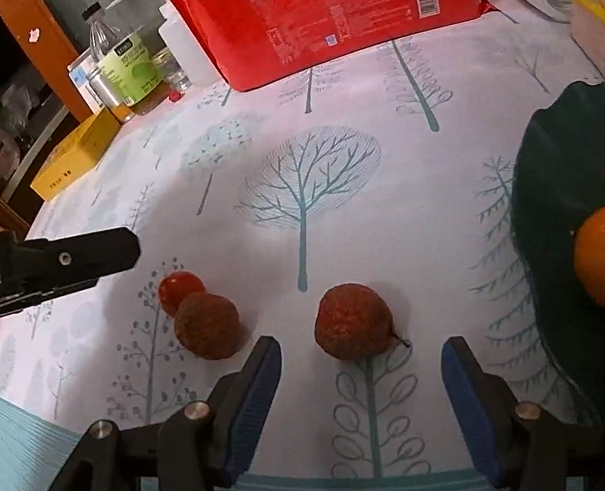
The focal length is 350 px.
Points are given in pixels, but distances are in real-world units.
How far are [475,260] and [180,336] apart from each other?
140mm

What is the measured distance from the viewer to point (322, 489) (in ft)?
0.367

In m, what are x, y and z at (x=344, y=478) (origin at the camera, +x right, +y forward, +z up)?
(0.013, 0.111, -0.091)

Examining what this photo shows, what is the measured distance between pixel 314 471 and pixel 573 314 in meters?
0.116

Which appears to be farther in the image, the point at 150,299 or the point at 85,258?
the point at 150,299

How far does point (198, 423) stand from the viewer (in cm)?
7.2

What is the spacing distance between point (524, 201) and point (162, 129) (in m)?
0.390

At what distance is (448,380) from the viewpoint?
0.323 feet

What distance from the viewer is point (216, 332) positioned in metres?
0.151

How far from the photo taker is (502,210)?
0.473 ft

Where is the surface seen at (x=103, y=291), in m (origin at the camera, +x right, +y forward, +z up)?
(-0.166, 0.247, -0.035)

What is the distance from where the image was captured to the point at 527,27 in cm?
22.9

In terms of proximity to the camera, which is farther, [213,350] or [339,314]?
[213,350]

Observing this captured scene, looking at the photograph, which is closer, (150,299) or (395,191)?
(395,191)

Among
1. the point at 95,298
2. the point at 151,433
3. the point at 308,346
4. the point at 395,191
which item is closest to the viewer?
the point at 151,433

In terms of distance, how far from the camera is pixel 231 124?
0.990 feet

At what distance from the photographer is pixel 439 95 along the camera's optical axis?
21.0cm

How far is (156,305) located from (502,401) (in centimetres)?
20.2

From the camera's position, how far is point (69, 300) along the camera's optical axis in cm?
26.9

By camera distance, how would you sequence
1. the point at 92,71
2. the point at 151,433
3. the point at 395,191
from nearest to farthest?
the point at 151,433 < the point at 395,191 < the point at 92,71

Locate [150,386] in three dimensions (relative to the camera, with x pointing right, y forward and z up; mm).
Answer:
(-92, 175, -80)

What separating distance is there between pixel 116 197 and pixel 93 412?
0.224m

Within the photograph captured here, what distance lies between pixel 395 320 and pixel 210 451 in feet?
0.318
